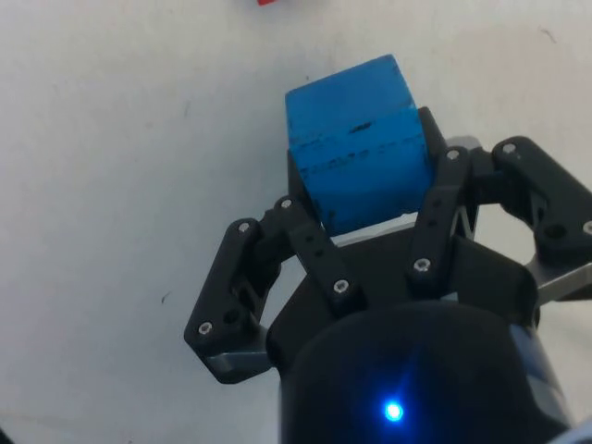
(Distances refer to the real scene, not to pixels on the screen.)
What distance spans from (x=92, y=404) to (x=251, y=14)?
1.345 ft

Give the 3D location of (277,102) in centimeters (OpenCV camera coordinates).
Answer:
(-1.4, -8.5, 36.8)

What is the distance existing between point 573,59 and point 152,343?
0.40 meters

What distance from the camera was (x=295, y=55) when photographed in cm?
35.0

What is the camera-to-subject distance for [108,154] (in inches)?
15.45

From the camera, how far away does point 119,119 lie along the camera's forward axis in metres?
0.38

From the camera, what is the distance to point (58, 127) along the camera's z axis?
1.246 ft

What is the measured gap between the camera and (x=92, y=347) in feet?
1.67

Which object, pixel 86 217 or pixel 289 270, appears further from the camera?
pixel 289 270

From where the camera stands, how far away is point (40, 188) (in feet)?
1.34

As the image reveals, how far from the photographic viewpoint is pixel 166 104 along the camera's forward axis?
1.214 feet

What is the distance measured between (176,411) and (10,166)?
0.953 ft

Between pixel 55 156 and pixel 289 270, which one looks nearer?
pixel 55 156

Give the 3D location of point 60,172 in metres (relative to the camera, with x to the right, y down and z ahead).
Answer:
(-0.168, -0.042, 0.401)

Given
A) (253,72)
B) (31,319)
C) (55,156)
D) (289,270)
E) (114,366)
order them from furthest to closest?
(114,366), (31,319), (289,270), (55,156), (253,72)

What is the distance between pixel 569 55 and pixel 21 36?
33.5 cm

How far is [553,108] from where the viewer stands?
37.1cm
